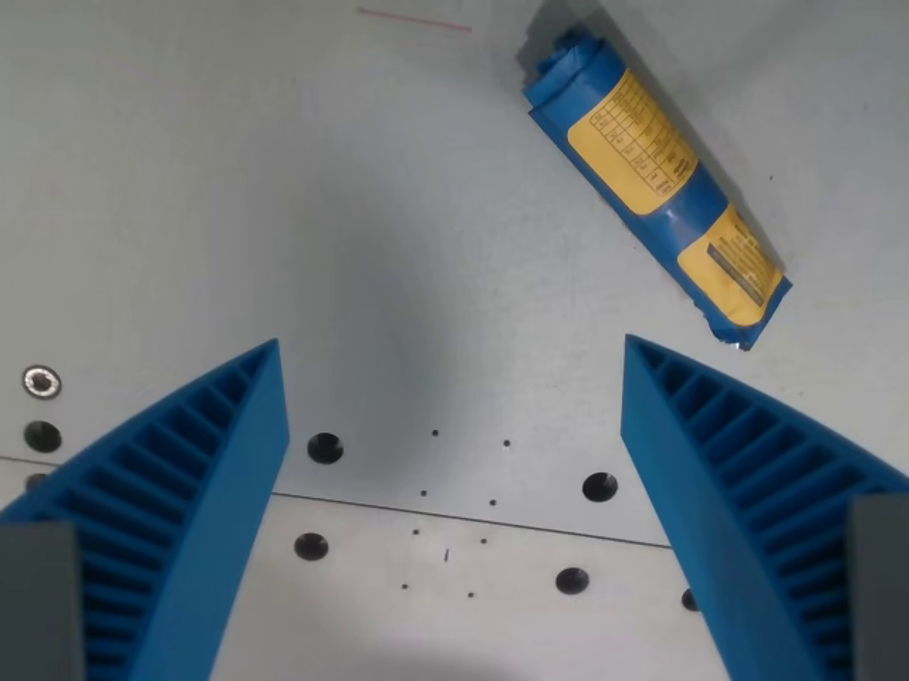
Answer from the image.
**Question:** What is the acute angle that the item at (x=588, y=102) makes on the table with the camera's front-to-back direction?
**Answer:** 42 degrees

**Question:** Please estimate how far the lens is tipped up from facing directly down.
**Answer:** 24 degrees

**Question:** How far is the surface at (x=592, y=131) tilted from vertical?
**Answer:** 71 degrees

